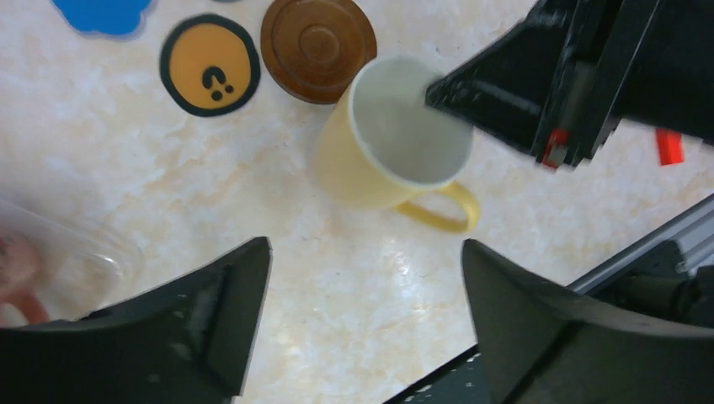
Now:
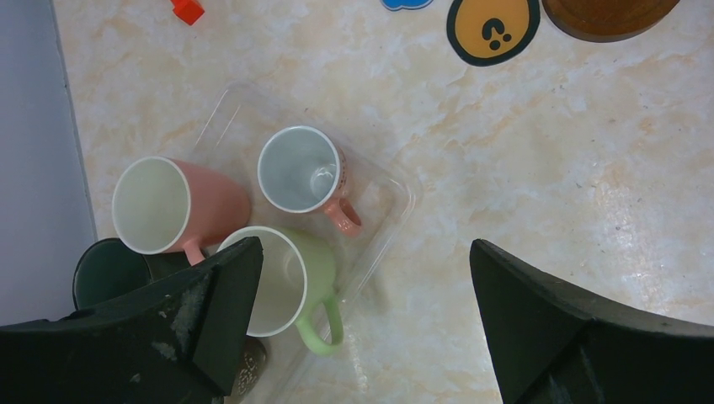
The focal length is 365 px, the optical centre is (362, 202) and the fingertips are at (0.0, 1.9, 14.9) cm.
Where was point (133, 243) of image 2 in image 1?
out of view
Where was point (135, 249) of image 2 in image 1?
out of view
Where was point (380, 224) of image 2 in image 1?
[88, 305]
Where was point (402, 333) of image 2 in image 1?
out of view
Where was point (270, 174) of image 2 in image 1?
out of view
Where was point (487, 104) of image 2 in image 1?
[212, 159]
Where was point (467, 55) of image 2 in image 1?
[187, 104]
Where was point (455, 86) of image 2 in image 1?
[175, 137]
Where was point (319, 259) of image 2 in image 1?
out of view
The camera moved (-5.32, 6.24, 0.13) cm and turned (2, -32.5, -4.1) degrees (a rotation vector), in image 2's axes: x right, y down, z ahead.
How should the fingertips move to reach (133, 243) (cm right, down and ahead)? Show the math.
Same point in image 1: out of view, so can't triangulate
Depth ≈ 30.1 cm
Right of the camera ≈ -19.2 cm
Down from the camera ≈ 3.5 cm
Offset = (right, down, depth) − fingertips = (-19.2, 3.5, 30.1) − (0.0, 1.9, 14.9) = (-19.2, 1.6, 15.2) cm
Would the fingertips close on that exact spot? no
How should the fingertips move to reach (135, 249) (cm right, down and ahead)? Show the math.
Same point in image 1: out of view, so can't triangulate
Depth ≈ 29.4 cm
Right of the camera ≈ -18.5 cm
Down from the camera ≈ 3.9 cm
Offset = (right, down, depth) − fingertips = (-18.5, 3.9, 29.4) − (0.0, 1.9, 14.9) = (-18.5, 2.0, 14.5) cm
Would the fingertips close on that exact spot? no
